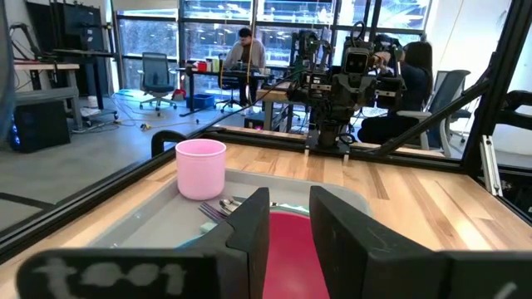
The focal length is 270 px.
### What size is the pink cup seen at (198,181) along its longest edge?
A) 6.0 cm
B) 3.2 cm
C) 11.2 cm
C)

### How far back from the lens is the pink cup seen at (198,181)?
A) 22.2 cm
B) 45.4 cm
B)

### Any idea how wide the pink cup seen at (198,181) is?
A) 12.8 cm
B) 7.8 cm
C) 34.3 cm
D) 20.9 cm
B)

